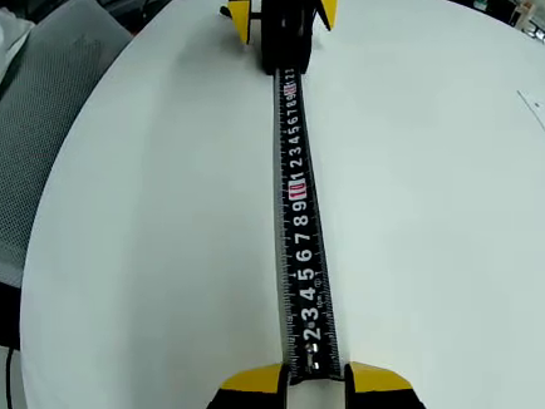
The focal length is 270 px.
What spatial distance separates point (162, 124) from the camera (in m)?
0.21

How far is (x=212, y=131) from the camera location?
19.9 cm

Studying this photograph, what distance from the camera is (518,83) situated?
23.3 centimetres

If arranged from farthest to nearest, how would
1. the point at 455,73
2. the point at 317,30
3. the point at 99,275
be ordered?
the point at 317,30
the point at 455,73
the point at 99,275

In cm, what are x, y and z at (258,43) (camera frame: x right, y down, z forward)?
(-2.4, -18.6, 26.7)

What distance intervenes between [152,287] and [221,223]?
0.06 meters

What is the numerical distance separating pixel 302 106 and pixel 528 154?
0.23 metres

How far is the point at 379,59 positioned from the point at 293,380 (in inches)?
11.52

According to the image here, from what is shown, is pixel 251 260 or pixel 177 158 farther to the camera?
pixel 177 158

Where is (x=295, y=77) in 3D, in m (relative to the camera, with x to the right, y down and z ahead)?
(0.016, -0.109, 0.209)

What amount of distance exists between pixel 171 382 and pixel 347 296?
0.365ft

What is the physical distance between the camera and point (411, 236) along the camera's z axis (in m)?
0.14

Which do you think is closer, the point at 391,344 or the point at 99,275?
the point at 391,344

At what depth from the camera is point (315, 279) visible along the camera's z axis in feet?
0.41

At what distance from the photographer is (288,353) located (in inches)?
4.40

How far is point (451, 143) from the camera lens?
17.5 cm

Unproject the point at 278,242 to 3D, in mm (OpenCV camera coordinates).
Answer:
(3, 21, 146)

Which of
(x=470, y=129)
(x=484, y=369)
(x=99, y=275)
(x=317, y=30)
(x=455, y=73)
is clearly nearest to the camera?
(x=484, y=369)

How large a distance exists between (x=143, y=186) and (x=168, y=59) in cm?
19.5

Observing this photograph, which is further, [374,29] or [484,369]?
[374,29]

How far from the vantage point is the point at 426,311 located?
0.12m

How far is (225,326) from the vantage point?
5.11 inches

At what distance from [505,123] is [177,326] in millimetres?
336
